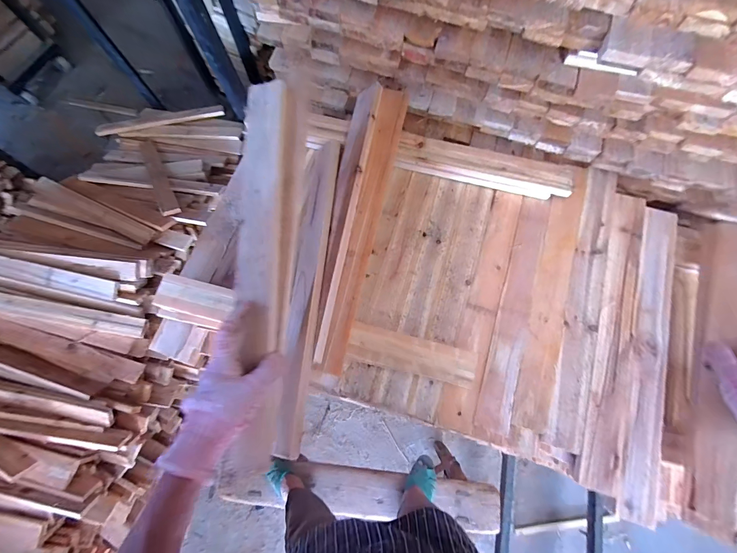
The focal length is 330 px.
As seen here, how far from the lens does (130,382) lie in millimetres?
865

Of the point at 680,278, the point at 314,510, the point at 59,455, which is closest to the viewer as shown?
the point at 680,278

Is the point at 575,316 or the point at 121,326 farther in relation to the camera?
the point at 121,326

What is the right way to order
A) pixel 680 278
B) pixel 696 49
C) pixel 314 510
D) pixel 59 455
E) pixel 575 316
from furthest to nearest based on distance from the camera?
1. pixel 314 510
2. pixel 59 455
3. pixel 680 278
4. pixel 575 316
5. pixel 696 49

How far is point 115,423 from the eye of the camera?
83.4cm

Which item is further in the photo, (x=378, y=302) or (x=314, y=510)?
(x=314, y=510)

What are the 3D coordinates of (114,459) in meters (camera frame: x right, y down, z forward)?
(-0.646, 0.466, 0.831)

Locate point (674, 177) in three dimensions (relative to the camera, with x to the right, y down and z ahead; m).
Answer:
(0.518, -0.168, 0.553)

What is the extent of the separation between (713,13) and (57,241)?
4.922ft

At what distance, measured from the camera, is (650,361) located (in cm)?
50.4

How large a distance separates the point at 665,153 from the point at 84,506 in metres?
1.396

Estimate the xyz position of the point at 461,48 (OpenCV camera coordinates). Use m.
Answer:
(0.137, -0.338, 0.483)

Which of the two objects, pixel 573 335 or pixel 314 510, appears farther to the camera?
pixel 314 510

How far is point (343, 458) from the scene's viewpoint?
153.9cm

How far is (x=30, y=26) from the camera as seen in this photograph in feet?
5.841

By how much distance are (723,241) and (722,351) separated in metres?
0.195

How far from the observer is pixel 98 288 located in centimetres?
87.5

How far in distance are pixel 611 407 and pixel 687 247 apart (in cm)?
34.3

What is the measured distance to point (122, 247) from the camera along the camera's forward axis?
98.2cm

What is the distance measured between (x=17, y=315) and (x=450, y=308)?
3.731 feet

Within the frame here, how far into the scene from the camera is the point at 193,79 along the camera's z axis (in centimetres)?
206.8

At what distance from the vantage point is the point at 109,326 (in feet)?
2.860

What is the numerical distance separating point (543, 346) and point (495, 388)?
0.103m
